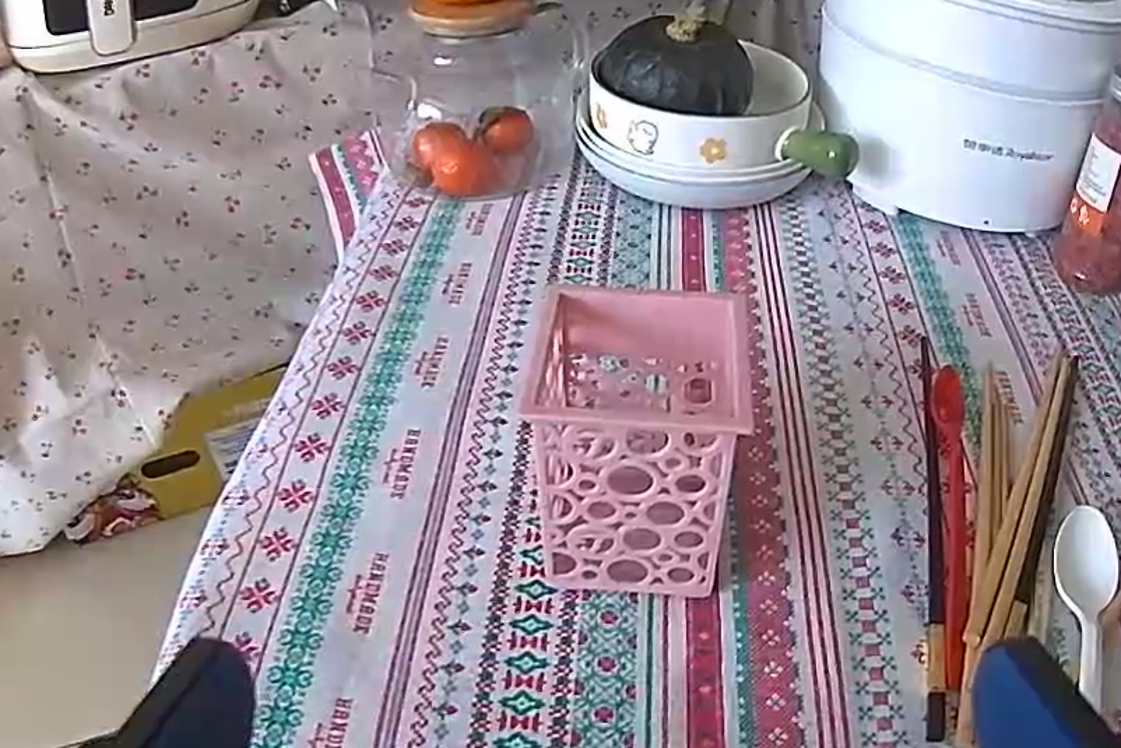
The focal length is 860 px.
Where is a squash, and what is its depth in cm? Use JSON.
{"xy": [666, 62], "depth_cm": 51.3}
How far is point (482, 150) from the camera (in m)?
0.56
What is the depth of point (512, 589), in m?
0.34
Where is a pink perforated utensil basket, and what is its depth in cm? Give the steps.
Pixel: (635, 385)
Edges: (628, 590), (646, 290)
Apparent span = √((646 - 628)² + (590 - 290)²) = 301 px
True span ≈ 11.8 cm
Depth = focal length · true span / apparent span = 860 · 11.8 / 301 = 33.7 cm
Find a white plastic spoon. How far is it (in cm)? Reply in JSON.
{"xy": [1085, 561], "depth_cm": 34.3}
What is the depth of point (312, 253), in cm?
73.6
